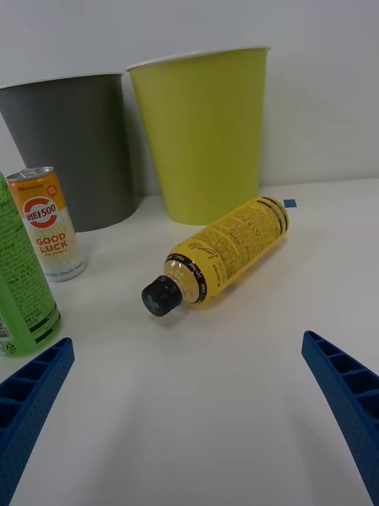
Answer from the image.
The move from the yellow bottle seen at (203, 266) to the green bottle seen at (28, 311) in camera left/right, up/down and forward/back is 15.3 cm left, 4.0 cm down and 1.2 cm back.
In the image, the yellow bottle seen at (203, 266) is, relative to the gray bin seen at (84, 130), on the right.
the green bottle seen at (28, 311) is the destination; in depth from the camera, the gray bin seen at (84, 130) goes closer
